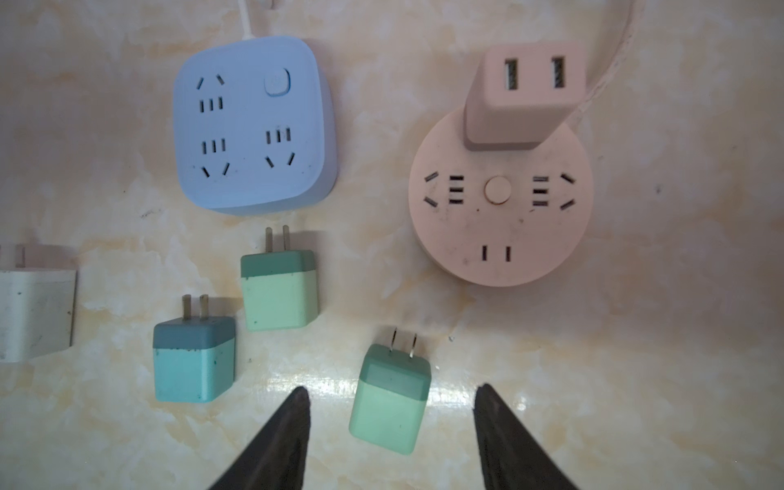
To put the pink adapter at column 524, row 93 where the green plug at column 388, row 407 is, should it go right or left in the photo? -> Left
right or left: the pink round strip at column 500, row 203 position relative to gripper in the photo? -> Right
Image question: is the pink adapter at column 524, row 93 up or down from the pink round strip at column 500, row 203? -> Up
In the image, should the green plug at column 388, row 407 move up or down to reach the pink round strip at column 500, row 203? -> Up
